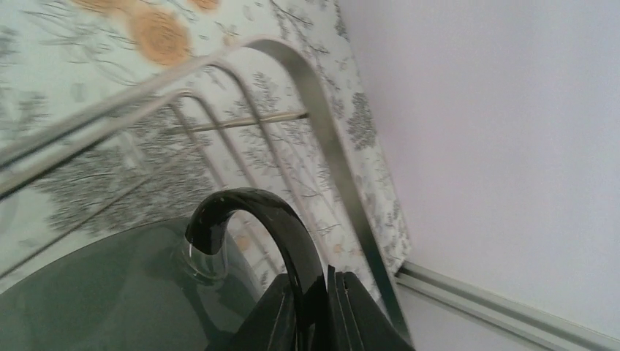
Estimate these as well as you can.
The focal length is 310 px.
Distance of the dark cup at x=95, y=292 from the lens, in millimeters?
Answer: roughly 144 millimeters
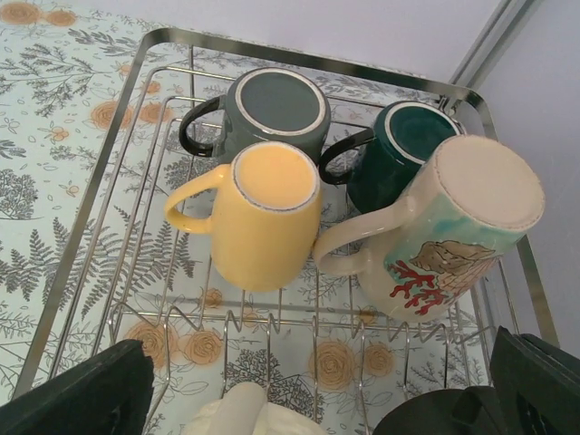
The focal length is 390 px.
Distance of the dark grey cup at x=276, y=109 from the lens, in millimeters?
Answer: roughly 302 millimeters
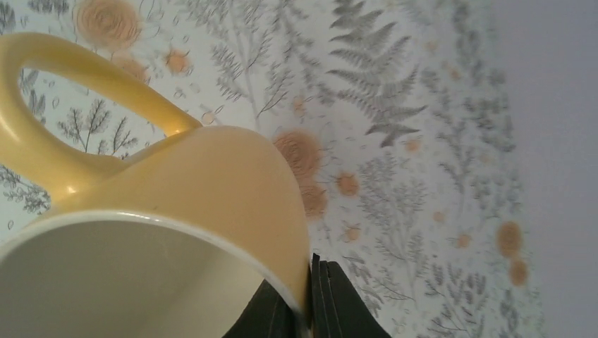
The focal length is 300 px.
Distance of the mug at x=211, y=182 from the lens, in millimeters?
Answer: roughly 79 millimeters
